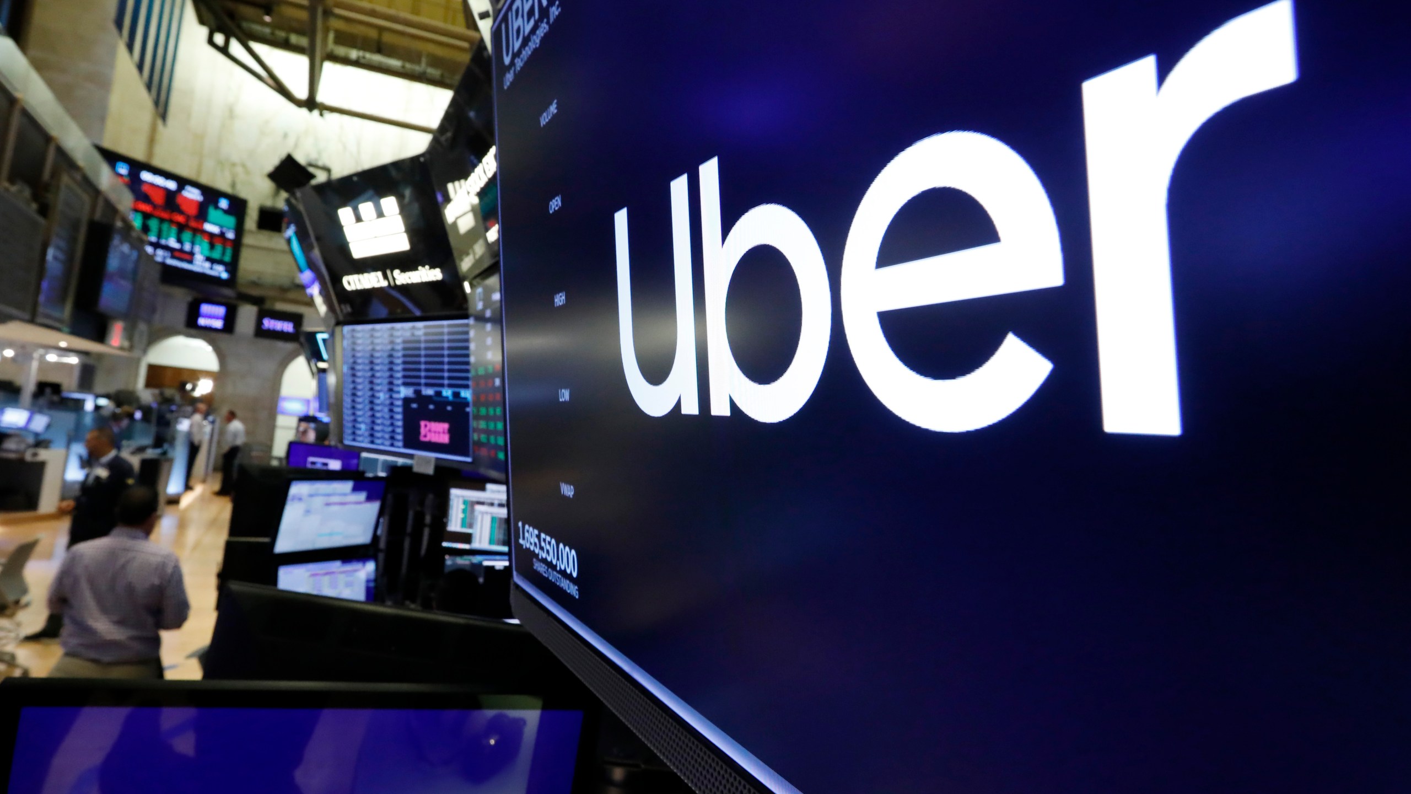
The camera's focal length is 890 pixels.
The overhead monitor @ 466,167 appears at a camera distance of 299.3 centimeters.
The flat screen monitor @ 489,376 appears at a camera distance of 280.6 centimeters.
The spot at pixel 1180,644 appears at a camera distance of 83.2 centimeters.
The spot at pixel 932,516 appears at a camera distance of 98.0 centimeters.
